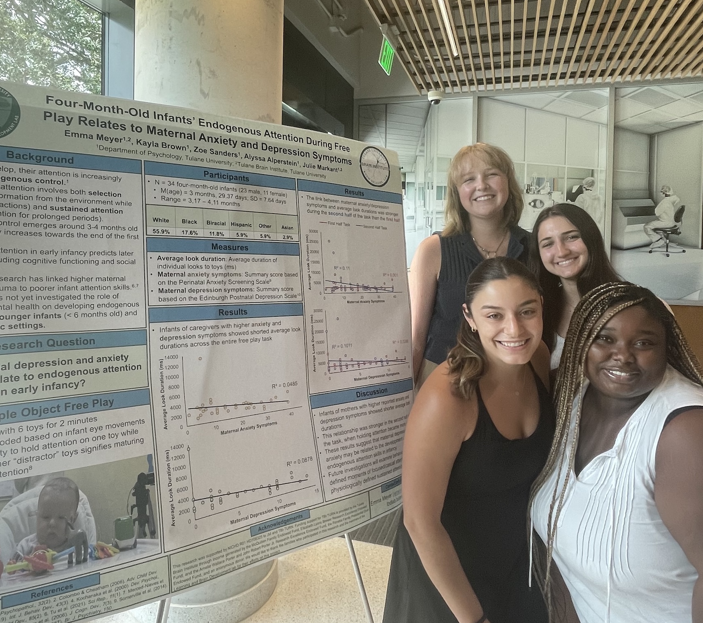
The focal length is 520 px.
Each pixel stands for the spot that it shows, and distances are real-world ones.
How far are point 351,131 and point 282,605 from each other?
5.09 meters

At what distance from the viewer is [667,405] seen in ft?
3.42

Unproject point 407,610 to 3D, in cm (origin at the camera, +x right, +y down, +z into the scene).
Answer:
(15, 80, 138)

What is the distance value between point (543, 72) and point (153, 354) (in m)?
5.35

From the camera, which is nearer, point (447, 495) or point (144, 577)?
point (144, 577)

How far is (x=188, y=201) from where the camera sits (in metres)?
1.19

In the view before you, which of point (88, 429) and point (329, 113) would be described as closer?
point (88, 429)

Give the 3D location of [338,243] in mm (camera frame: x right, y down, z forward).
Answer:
(-37, -183, 1440)

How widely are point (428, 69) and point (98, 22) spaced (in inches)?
135

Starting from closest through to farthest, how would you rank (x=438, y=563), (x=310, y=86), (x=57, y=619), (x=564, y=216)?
(x=57, y=619)
(x=438, y=563)
(x=564, y=216)
(x=310, y=86)

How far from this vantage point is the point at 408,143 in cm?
631

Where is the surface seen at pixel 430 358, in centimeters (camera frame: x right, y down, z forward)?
(30, 18, 201)

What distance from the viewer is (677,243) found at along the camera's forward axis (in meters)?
5.33

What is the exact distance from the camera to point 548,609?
137 cm

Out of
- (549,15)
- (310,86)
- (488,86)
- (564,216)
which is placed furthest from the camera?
(488,86)

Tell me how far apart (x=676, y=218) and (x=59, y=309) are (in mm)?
5813

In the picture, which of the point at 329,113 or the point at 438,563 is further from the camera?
the point at 329,113

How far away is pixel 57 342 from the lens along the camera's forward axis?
102cm

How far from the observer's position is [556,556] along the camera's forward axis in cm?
128

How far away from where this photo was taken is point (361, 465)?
1.43 metres

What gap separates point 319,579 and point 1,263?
2.27 m

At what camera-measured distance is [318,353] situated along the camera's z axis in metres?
1.37

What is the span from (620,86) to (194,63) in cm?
486
